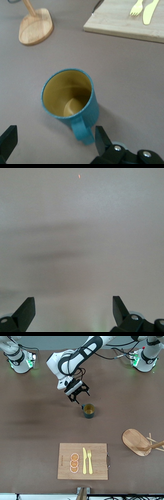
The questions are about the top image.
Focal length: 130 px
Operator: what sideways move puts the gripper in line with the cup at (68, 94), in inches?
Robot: 0.7 in to the right
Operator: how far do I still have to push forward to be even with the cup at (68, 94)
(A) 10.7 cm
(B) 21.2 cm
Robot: (A) 10.7 cm
